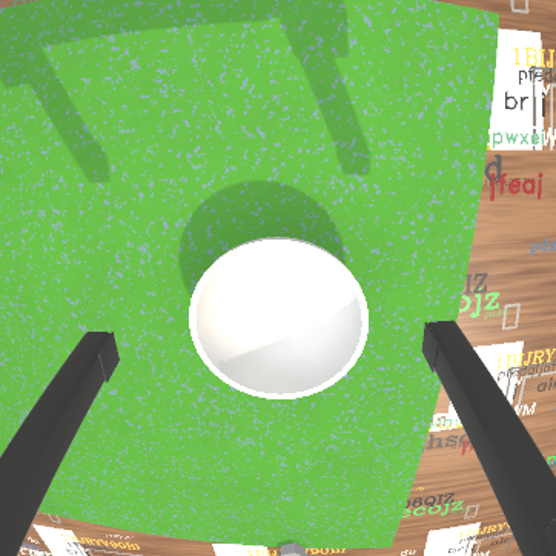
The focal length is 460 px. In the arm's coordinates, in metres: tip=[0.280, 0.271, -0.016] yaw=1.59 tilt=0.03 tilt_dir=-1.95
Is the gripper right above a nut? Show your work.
Nut: pixel (292, 555)
Going straight down, the gripper lands at: (277, 264)
Gap right in the picture ≈ -0.001 m
Gap up in the picture ≈ -0.238 m
Picture right, in the arm's axes = (cos(yaw), sin(yaw)) = (cos(1.59), sin(1.59)) = (-0.019, 1.000)
Picture up, in the arm's axes = (-sin(yaw), cos(yaw)) = (-1.000, -0.019)
Move = gap right * picture right + gap up * picture up = -0.001 * (-0.019, 1.000) + (-0.238) * (-1.000, -0.019) = (0.238, 0.004) m
Target = tip + move = (0.280, 0.271) + (0.238, 0.004) = (0.518, 0.275) m
Length of the move = sqrt(0.238^2 + 0.004^2) = 0.238 m
Lined up (within 0.02 m)? 0.238 >= 0.02, so no
